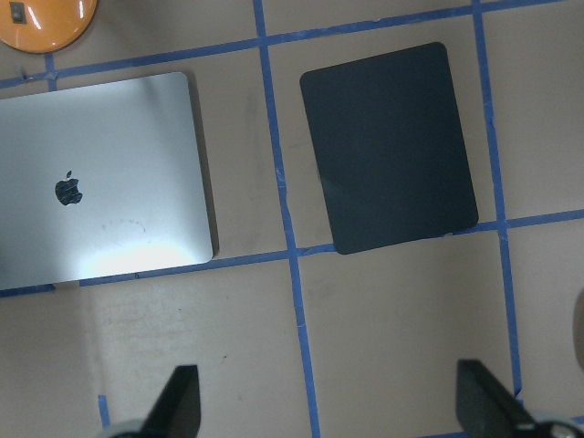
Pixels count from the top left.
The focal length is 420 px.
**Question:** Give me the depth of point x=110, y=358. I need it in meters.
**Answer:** approx. 0.495 m

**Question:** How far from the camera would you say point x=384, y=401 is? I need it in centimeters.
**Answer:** approx. 49.5 cm

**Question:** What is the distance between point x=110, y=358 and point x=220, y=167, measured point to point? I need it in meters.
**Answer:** approx. 0.259 m

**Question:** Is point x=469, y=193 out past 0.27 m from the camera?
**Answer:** yes

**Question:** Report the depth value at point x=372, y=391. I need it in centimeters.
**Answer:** approx. 49.5 cm

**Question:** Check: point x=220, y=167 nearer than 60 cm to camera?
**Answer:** yes

